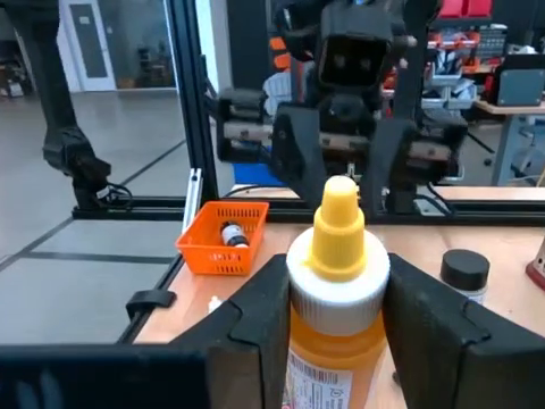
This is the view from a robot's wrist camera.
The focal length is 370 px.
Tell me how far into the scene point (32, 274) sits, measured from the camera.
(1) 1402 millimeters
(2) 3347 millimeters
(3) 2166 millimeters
(3)
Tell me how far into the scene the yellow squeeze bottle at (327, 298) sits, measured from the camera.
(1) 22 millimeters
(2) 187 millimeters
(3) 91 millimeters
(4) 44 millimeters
(3)
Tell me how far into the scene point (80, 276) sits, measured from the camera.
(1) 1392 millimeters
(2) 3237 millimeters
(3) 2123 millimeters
(3)
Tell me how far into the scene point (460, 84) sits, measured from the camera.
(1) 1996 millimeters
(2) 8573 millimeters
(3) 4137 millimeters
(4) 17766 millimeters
(1)
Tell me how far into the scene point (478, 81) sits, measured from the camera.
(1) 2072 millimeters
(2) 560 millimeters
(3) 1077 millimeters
(1)
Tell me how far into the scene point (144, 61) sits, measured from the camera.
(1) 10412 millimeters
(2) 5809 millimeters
(2)
